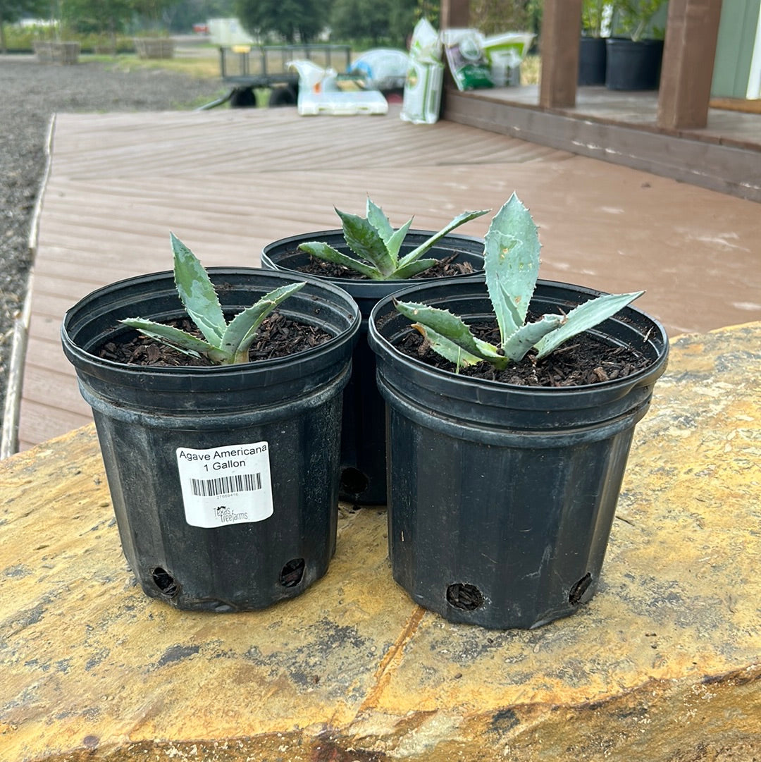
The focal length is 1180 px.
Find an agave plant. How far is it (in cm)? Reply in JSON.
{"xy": [509, 301], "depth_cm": 67.8}
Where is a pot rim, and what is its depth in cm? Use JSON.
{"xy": [516, 388], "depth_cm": 58.6}
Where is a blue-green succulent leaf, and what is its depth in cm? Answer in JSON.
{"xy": [511, 263], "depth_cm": 68.7}
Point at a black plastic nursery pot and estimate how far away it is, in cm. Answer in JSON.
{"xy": [506, 469], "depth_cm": 61.4}
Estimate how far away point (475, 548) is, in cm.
64.3
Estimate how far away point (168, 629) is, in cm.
67.4
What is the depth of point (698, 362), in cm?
100.8
